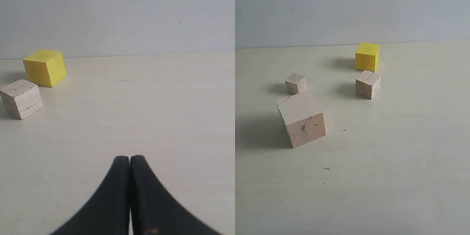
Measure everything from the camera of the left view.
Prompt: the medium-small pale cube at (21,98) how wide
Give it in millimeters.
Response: About 71 mm across.

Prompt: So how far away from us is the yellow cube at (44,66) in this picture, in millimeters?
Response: 545 mm, roughly.

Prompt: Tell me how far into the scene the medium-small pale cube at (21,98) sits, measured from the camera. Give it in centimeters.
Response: Somewhere near 45.8 cm.

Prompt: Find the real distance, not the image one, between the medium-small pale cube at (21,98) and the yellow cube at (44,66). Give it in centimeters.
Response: It's about 11.1 cm.

